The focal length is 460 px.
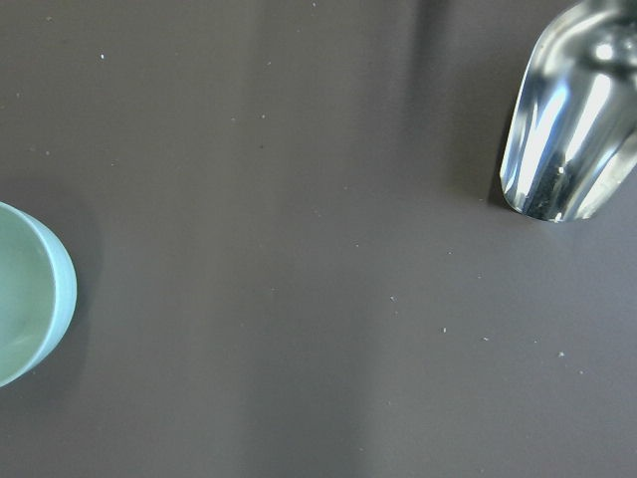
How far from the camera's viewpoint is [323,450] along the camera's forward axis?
33.4 centimetres

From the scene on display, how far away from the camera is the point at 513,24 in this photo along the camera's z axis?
333mm

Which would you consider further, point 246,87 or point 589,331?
point 246,87

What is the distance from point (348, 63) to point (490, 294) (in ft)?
0.653

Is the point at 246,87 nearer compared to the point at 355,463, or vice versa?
the point at 355,463

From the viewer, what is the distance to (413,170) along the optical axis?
1.106 feet

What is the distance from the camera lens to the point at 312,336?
340 millimetres

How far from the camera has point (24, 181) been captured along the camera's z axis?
37.8 cm

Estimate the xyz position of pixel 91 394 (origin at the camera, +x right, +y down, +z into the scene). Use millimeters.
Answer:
(-179, 123, 360)

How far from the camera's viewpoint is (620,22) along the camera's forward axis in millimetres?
303

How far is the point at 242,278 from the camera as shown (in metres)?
0.349

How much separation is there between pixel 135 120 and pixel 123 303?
0.475 feet

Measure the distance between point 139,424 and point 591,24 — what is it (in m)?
0.431

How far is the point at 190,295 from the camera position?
35.4 cm

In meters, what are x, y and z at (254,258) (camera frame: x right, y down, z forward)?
(-0.050, 0.016, 0.349)

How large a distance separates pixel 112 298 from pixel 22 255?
0.275ft

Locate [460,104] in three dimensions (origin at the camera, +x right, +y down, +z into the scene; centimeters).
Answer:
(10.2, -9.7, 33.5)

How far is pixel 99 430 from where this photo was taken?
357 mm

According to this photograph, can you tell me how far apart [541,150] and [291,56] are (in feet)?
0.639

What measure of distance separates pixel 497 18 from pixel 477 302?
20.7 cm
